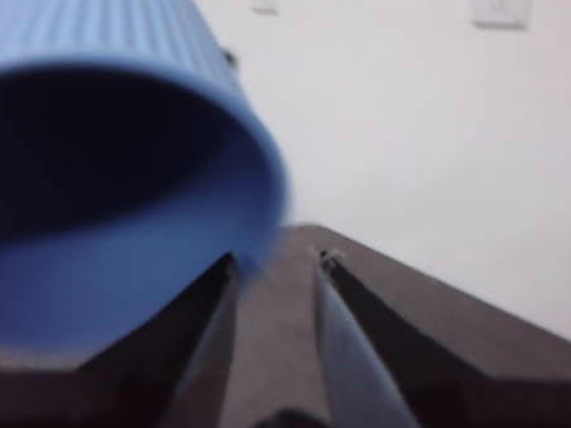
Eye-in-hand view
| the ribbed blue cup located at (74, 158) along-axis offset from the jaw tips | 7.5 cm |
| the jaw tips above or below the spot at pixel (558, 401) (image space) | above |
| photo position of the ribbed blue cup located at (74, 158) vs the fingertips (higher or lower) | higher |
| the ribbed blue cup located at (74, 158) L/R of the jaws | left |
